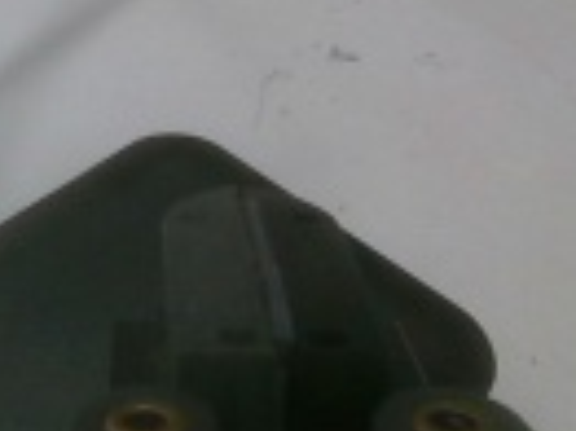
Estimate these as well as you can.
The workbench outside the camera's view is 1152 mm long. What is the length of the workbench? The workbench is 1152 mm long.
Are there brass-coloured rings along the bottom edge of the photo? Yes, there are two brass-coloured rings at the bottom edge.
From where this photo was taken, how far away is pixel (156, 222)? Approx. 12.0 centimetres
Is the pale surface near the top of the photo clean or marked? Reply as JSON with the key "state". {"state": "marked"}
What distance separates the spot at (98, 283) from pixel (41, 90)? Approx. 12.7 centimetres
How do the spot at (98, 283) and pixel (72, 98) compare, which is closer to the camera? The spot at (98, 283)
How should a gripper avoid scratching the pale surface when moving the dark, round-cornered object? It should lift the object clear of the surface rather than drag it.
